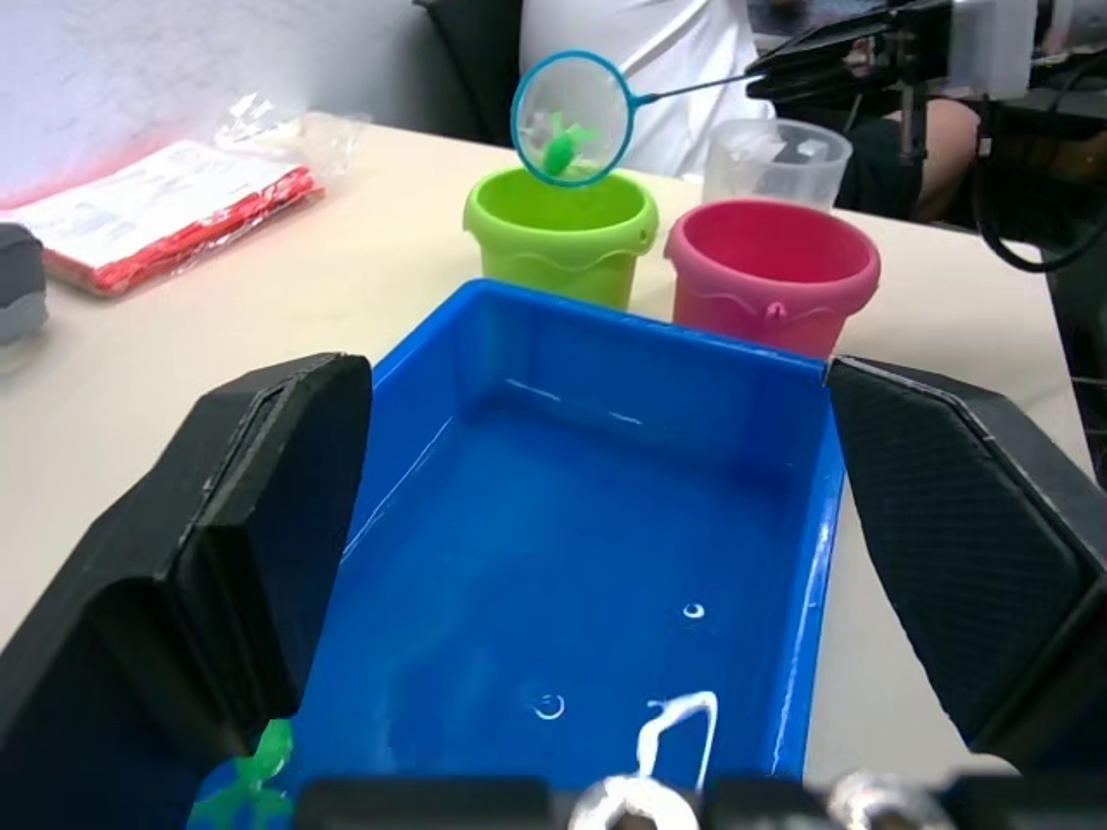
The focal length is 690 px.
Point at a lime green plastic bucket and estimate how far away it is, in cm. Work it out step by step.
Position in the image: (563, 241)
Endpoints: (465, 205), (647, 248)
Span in the image = sqrt((647 - 465)**2 + (248 - 205)**2) = 187 px
Actual span ~ 10.4 cm
Depth = focal length * actual span / span in the image = 690 * 10.4 / 187 = 38.4 cm
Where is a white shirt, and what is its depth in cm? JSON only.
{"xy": [666, 44], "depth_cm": 93.2}
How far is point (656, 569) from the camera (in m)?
0.292
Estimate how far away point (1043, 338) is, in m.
0.471
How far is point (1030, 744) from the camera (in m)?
0.062
